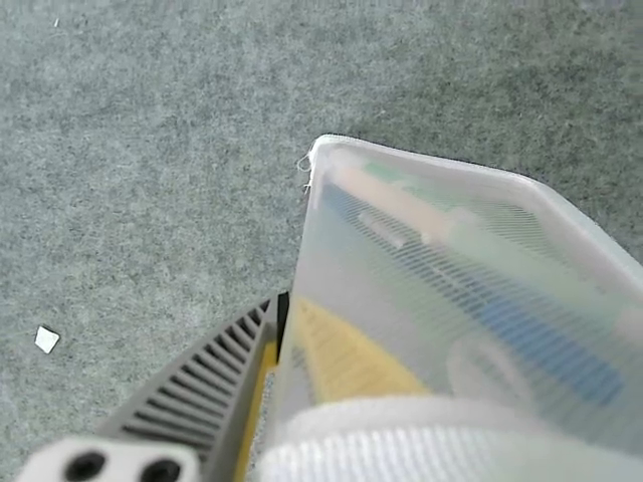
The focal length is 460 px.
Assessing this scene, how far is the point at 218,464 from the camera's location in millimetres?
61

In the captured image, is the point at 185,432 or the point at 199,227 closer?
the point at 185,432

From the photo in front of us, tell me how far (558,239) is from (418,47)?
0.106m

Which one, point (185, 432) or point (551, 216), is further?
point (551, 216)

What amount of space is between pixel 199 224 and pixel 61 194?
72mm

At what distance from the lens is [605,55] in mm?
208

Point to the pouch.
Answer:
[452,302]

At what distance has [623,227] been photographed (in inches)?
9.05

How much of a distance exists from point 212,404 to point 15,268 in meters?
0.231

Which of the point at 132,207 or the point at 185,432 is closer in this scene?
the point at 185,432

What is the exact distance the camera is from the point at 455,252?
0.175 metres

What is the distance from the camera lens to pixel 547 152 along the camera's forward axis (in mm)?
222

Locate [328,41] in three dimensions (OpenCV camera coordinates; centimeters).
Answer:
(0.8, -9.1, 21.5)

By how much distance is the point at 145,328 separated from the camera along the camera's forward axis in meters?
0.256

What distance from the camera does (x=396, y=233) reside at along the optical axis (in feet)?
0.562

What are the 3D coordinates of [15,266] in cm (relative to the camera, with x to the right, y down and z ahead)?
(-16.1, 1.8, 25.1)

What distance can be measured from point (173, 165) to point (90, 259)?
7.1cm

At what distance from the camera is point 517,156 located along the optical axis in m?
0.225
